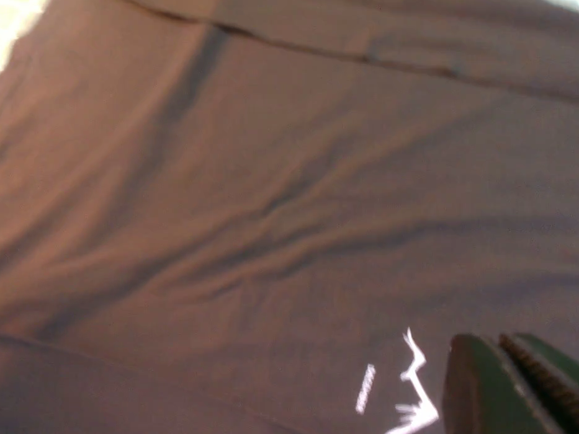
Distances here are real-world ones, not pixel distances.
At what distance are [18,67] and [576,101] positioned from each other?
1.791 feet

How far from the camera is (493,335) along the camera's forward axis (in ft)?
1.201

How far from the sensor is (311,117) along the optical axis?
1.530 feet

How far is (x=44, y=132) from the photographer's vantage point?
549 millimetres

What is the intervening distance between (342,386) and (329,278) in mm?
76

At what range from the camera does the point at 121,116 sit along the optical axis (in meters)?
0.519

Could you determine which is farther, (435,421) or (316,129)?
(316,129)

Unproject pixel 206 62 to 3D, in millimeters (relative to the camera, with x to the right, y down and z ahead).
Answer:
(-76, -143, 525)

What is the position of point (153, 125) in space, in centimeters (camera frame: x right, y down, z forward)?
(-11.9, -8.0, 49.5)

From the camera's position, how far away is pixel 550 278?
14.79 inches

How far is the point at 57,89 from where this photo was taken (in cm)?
57.9

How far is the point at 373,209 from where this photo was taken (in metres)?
0.420

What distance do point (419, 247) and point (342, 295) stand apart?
65mm

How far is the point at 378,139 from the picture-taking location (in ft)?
1.464

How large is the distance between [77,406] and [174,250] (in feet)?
0.425

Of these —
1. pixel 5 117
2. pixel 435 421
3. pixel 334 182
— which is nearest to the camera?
pixel 435 421

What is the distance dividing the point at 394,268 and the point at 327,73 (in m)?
0.186

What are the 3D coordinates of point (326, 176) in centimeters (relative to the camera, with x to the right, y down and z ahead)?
(2.9, -3.2, 43.9)

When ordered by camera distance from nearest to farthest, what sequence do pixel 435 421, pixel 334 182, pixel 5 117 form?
1. pixel 435 421
2. pixel 334 182
3. pixel 5 117

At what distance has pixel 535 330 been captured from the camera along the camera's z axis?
14.26 inches

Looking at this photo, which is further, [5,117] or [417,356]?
[5,117]

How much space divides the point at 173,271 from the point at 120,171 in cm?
10.7
